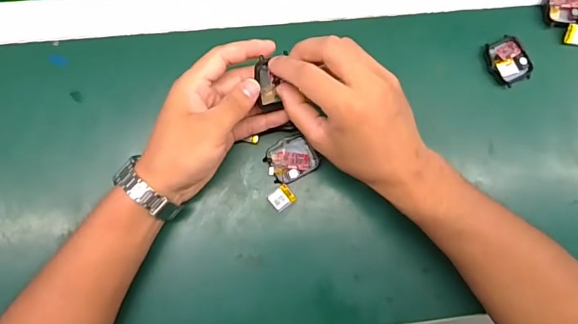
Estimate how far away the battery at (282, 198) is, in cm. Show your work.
Endpoints: (272, 205), (290, 189)
True size: about 2.2 cm
Size in pixels = sqrt((290 - 272)^2 + (205 - 189)^2) = 24 px
Focal length: about 430 px
Depth = focal length * true size / size in pixels = 430 * 2.2 / 24 = 39.4 cm
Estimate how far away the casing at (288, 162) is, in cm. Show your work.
Endpoints: (268, 174), (313, 148)
True size: about 4.7 cm
Size in pixels = sqrt((313 - 268)^2 + (174 - 148)^2) = 52 px
Depth = focal length * true size / size in pixels = 430 * 4.7 / 52 = 38.9 cm
